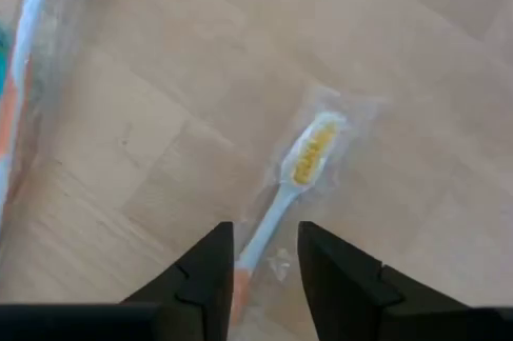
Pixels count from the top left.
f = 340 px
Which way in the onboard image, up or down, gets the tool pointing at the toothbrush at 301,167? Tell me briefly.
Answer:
Camera frame says up.
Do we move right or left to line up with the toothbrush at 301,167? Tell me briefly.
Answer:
For the toothbrush at 301,167, it's right.
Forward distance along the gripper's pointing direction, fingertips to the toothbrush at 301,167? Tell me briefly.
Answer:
About 3 centimeters.
